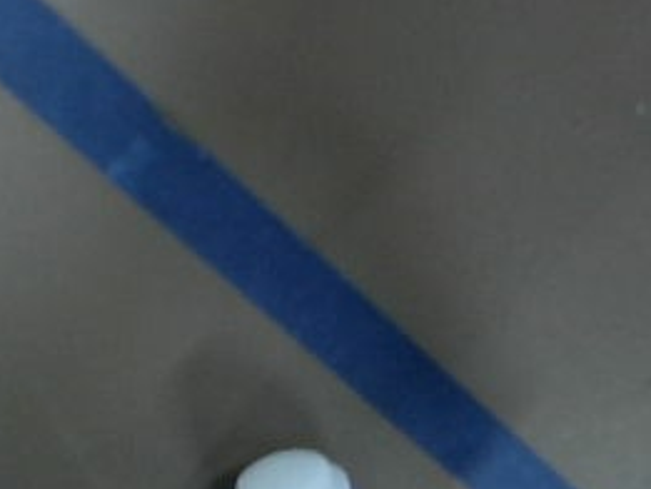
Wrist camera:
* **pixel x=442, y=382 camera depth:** 14.9 cm
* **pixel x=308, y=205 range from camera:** 13.5 cm
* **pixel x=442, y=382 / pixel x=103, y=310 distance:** 4.4 cm
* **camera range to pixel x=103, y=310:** 13.6 cm
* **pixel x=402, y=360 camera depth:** 14.6 cm
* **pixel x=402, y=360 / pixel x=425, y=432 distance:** 1.2 cm
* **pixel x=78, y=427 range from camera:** 14.2 cm
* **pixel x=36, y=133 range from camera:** 12.6 cm
